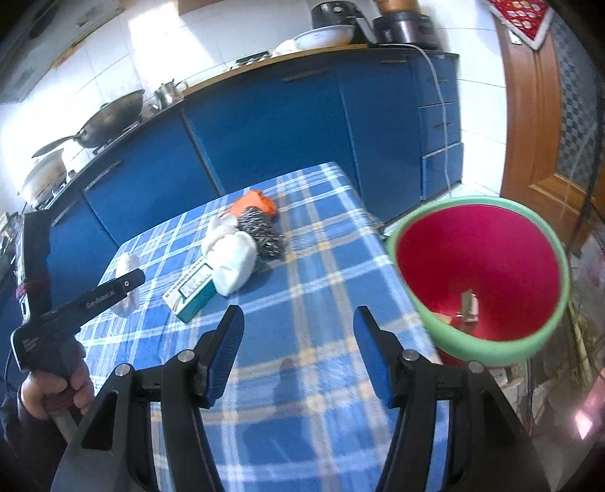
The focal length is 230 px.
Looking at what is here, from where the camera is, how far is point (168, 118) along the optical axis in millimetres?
468

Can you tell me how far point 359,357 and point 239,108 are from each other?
63.6 cm

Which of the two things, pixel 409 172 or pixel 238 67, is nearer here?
pixel 238 67

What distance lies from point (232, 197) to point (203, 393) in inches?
16.13

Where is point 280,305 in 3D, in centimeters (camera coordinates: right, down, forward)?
(-1.8, 5.1, 20.7)

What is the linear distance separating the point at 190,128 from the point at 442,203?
0.61 meters

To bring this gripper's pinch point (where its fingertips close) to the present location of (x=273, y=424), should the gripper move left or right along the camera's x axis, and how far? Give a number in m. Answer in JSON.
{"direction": "left", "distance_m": 0.020}

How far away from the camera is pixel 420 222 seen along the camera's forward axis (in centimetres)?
29.4

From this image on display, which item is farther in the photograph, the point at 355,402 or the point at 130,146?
the point at 130,146

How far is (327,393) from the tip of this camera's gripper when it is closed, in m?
0.06

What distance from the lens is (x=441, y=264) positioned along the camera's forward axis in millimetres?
332

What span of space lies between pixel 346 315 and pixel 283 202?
0.723ft

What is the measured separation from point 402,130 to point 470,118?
523 millimetres

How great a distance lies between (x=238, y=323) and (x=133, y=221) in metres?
0.66

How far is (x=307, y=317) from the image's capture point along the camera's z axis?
7.48 inches

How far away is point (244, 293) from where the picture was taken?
0.23 meters

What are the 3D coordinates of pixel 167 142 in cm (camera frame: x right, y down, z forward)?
(-35.6, -29.1, 50.1)

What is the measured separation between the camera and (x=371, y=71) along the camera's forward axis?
0.60m

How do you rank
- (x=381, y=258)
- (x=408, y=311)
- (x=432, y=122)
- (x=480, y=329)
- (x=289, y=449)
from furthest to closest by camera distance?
(x=432, y=122) > (x=480, y=329) > (x=381, y=258) > (x=408, y=311) > (x=289, y=449)

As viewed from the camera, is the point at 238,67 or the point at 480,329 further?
the point at 238,67

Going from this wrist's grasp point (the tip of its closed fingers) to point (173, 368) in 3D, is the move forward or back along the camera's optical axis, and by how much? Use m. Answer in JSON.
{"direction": "back", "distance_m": 0.064}

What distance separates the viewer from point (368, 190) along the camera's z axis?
2.890ft

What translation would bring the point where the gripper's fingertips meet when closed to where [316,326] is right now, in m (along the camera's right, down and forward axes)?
(0.012, 0.025, 0.051)

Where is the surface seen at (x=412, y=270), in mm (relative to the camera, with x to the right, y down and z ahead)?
(166, 29, 313)

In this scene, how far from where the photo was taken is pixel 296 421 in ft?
0.41

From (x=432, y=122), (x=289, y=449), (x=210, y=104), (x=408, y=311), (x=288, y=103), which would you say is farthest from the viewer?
(x=432, y=122)

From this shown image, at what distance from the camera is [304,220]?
11.59 inches
